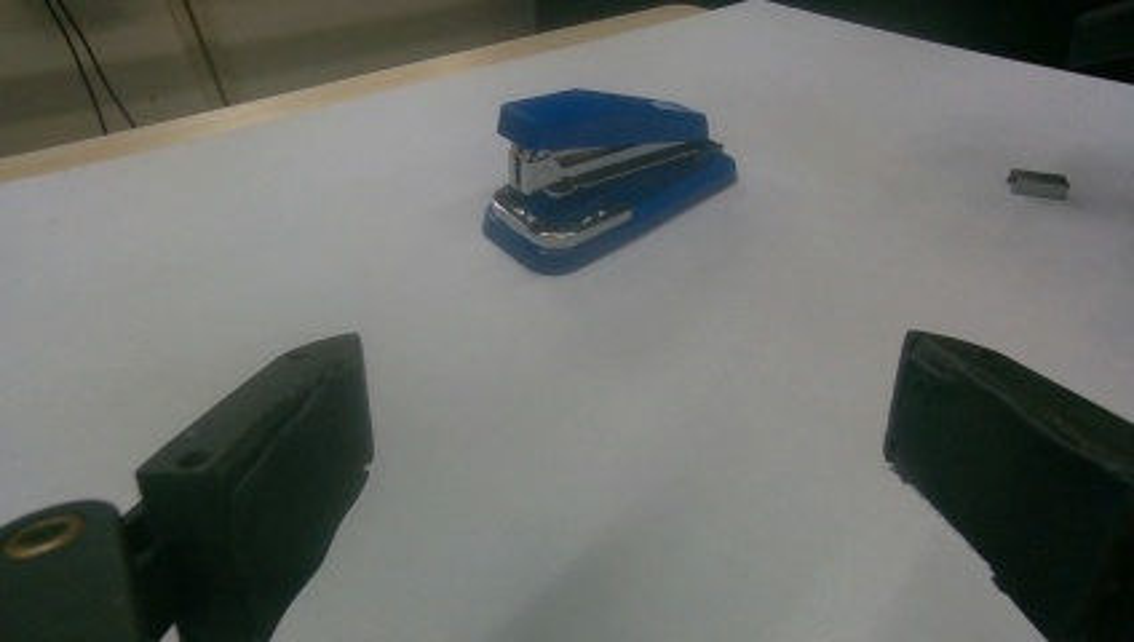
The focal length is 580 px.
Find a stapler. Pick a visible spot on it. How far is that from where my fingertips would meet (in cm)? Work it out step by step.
Where the fingertips would meet: pixel (617, 359), depth ≈ 11.4 cm
Stapler: pixel (616, 161), depth ≈ 26.4 cm
Ahead = object depth - fingertip depth = 26.4 - 11.4 = 15.0 cm
Right of the fingertips ≈ 1.3 cm
Down from the fingertips ≈ -8.0 cm
Straight-line distance = sqrt(ahead^2 + right^2 + down^2) = sqrt(15.0^2 + 1.3^2 + (-8.0)^2) = 17.0 cm
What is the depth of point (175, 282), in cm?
24.0
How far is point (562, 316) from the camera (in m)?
0.227
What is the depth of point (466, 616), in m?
0.144
